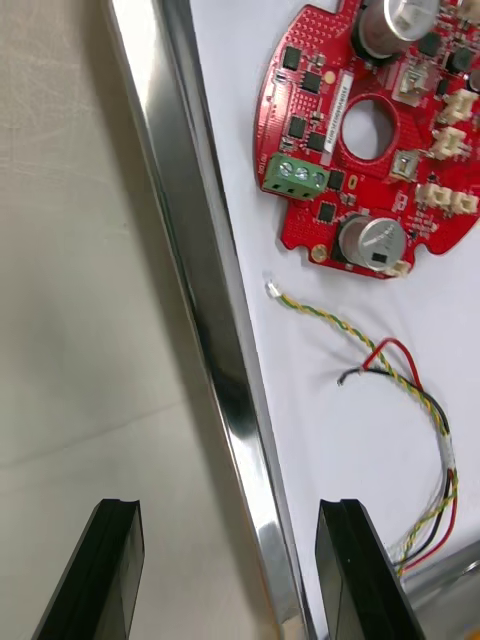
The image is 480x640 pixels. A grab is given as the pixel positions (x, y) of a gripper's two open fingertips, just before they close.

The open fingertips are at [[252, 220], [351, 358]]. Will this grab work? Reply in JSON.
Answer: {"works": false, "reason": "misses"}

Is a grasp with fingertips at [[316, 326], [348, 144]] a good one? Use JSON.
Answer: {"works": false, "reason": "slips"}

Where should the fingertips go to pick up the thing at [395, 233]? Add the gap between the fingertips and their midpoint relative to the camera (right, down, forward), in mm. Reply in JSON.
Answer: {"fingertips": [[357, 297], [381, 185]], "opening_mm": 39, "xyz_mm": [49, -27, 139]}

